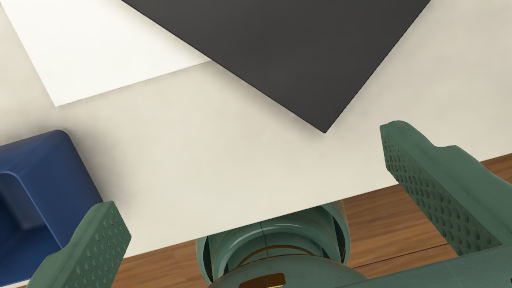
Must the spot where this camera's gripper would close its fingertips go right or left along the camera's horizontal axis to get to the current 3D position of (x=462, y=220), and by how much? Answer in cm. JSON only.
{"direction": "right", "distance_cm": 5.5}

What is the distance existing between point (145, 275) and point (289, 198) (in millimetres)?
1180

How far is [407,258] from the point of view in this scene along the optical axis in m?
1.444

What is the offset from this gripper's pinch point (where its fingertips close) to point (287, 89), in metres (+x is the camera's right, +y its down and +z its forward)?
(0.032, -0.068, 0.195)

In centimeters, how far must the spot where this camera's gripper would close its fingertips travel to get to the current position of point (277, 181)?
25.4

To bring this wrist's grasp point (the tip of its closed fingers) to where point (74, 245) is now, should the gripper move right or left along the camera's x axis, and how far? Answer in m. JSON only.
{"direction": "left", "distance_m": 0.059}

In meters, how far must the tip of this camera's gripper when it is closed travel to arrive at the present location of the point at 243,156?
0.238

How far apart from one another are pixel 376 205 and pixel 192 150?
43.47 inches

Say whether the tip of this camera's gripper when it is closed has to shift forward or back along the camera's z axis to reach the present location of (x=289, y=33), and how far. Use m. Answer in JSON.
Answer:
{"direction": "forward", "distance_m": 0.175}

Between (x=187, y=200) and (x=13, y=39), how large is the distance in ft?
0.737

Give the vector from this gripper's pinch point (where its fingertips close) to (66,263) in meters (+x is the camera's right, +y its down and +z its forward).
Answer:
(-0.058, 0.022, -0.035)

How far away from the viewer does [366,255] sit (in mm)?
1427

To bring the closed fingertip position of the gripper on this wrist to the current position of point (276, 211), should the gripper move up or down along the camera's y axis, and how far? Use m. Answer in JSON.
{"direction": "down", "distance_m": 0.060}

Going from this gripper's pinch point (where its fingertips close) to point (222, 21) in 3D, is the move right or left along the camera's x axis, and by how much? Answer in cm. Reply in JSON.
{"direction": "left", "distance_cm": 2.6}

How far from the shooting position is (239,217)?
0.418 m

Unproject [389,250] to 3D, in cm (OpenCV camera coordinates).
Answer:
(51.7, 41.2, 142.4)

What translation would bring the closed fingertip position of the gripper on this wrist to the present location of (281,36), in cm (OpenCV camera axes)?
(2.5, -11.2, 17.6)

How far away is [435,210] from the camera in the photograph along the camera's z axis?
0.108m

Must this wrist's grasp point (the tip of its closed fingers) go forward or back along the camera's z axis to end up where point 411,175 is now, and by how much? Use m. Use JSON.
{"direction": "back", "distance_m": 0.029}

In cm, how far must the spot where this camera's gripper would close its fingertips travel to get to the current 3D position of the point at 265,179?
25.1
